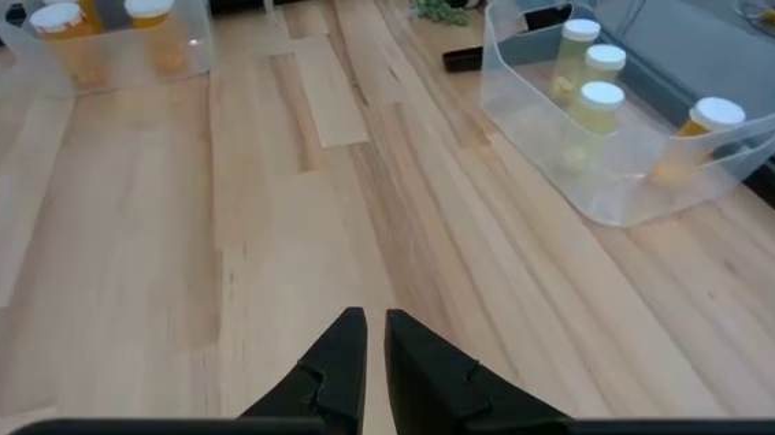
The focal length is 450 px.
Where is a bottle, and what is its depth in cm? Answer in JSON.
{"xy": [159, 26], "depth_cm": 42.3}
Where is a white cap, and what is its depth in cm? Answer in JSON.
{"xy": [716, 111], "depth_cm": 27.4}
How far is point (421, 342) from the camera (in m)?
0.085
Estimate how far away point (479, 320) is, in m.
0.265
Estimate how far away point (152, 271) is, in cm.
30.3
